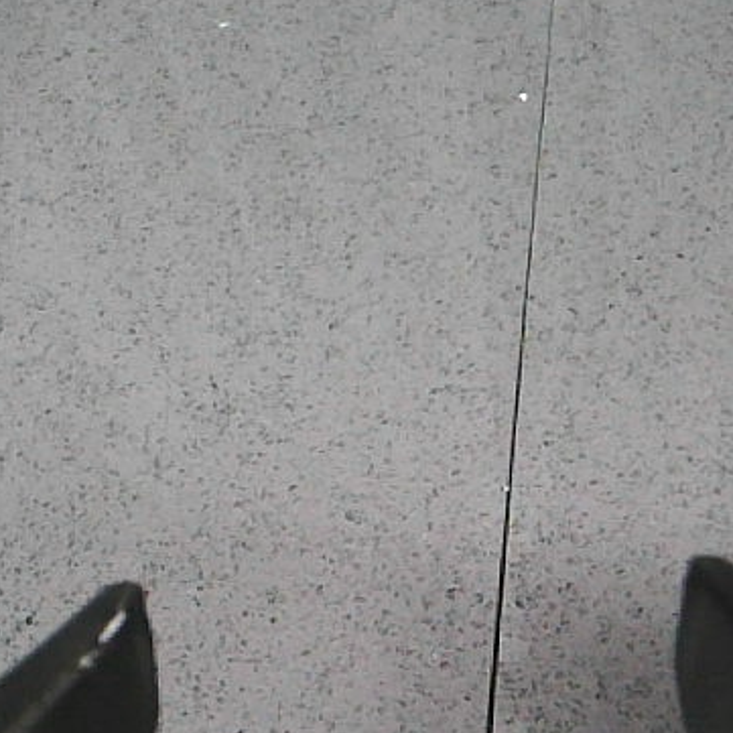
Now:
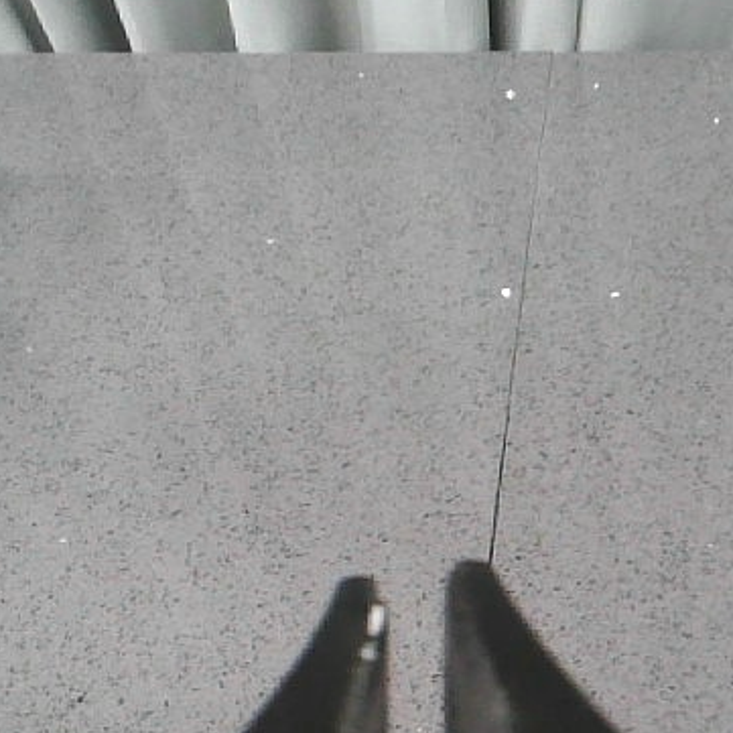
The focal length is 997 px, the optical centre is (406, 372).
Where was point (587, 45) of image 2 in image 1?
out of view
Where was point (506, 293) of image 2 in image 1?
[524, 97]
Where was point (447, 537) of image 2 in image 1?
[460, 417]
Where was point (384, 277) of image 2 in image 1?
[371, 75]
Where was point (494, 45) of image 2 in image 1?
out of view
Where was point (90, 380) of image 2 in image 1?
[8, 214]
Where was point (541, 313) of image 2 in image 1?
[568, 125]
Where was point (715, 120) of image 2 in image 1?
out of view
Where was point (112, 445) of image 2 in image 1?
[42, 300]
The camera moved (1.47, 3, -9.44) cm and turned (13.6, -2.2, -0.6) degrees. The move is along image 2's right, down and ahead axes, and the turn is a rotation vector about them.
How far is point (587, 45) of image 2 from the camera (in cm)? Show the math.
Same point in image 1: out of view, so can't triangulate
Estimated depth ≈ 69.0 cm
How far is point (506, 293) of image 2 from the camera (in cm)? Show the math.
Same point in image 1: (524, 97)
Lens distortion: small
With the camera's turn undone = (524, 97) rotated by (-13.6, 2.2, 0.6) degrees = (560, 341)
Parallax in x = 560 - 506 = 54 px
Pixels from centre = 560 - 406 = 154 px
Depth = (focal length * move right - pixels from centre * move ahead) / parallax = (997 * 1.47 - 154 * (-9.44)) / 54 = (1465.59 - (-1453.76)) / 54 = 2919.35 / 54 = 54.1 cm
